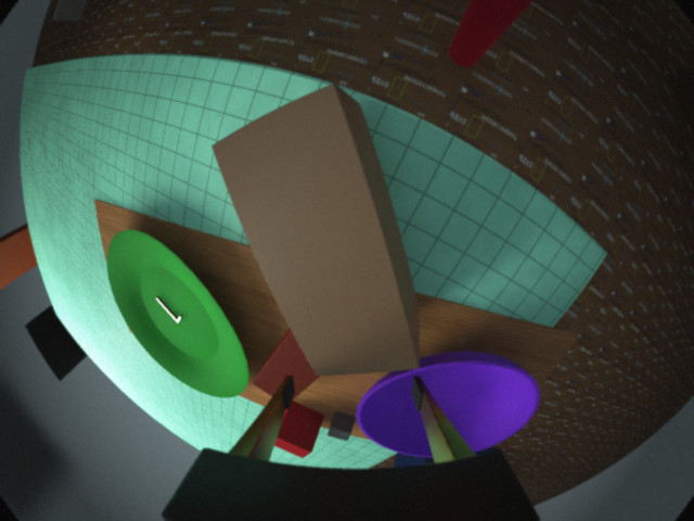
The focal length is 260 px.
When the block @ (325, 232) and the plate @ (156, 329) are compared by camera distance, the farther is the plate.
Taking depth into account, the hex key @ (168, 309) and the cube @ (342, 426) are 21.9 cm apart.
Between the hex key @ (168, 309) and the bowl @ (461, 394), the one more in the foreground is the bowl.
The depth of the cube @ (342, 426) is 22.9 cm.
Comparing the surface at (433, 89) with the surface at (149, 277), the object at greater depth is the surface at (433, 89).
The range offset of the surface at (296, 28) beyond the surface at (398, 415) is 37.0 cm.
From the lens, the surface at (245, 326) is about 21.6 cm away.
